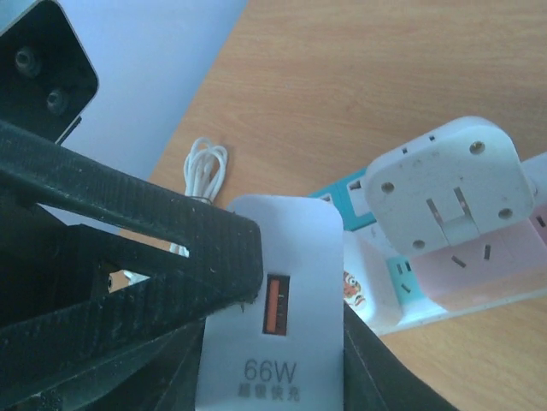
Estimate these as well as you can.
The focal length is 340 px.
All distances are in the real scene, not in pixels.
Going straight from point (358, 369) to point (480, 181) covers 118 millimeters.
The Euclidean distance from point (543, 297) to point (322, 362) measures 220 millimeters.
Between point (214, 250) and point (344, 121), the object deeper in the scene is point (344, 121).
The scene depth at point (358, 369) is 64 millimeters.
